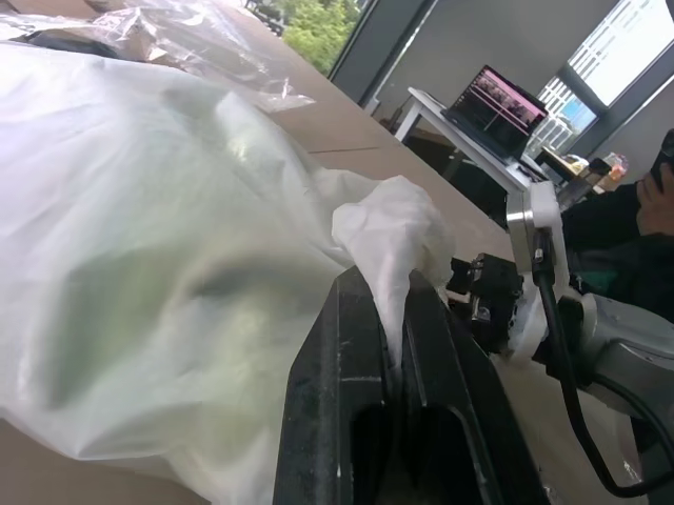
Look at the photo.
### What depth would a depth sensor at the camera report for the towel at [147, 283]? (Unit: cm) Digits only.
9

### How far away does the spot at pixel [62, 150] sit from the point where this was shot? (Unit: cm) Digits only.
11

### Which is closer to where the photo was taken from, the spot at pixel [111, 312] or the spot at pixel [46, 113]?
spot at pixel [111, 312]

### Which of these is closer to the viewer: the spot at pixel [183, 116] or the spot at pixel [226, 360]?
spot at pixel [226, 360]

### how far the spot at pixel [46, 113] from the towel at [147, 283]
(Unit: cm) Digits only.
7

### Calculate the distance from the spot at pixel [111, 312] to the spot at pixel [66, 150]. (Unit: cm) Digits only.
5

